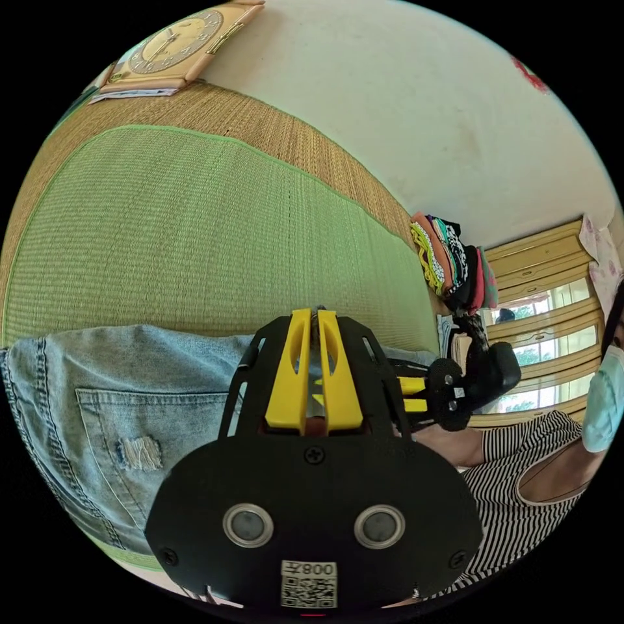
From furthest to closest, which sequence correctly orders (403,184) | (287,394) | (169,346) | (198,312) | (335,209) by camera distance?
1. (403,184)
2. (335,209)
3. (198,312)
4. (169,346)
5. (287,394)

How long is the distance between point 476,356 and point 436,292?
512 mm

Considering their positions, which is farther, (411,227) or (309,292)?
(411,227)

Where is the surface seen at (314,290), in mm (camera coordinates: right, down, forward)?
(-3, -47, 308)

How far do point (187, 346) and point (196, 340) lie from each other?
11 mm

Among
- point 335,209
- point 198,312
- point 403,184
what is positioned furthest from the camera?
point 403,184

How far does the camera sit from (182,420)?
0.433 ft

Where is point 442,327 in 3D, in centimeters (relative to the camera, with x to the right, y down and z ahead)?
(59.9, 4.5, 73.9)

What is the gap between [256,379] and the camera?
0.248 ft

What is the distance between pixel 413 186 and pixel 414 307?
0.62m

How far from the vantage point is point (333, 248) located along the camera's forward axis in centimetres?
36.1

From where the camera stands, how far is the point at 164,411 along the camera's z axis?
0.12 m

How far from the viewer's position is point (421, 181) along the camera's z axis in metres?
0.63

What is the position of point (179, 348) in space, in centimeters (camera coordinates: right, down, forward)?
(-12.7, 2.8, 14.1)

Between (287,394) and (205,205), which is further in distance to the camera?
(205,205)

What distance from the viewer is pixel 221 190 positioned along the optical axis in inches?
8.65

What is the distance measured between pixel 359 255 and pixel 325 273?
0.449 ft

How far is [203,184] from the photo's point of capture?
20.0 centimetres

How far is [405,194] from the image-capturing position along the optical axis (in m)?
0.72

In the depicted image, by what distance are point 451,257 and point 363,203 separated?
0.54m

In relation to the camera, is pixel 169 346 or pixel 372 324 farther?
pixel 372 324

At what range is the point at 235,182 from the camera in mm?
236

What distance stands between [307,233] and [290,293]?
12.9cm
